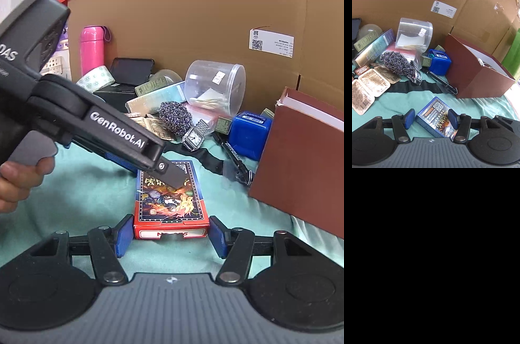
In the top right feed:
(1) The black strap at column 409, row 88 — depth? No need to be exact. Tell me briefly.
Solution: 19cm, roughly.
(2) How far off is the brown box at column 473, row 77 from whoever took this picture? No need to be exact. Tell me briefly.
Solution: Depth: 19cm.
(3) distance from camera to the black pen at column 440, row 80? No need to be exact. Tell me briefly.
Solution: Around 24cm.
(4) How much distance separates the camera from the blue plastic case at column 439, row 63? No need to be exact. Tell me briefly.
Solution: 24cm, roughly.
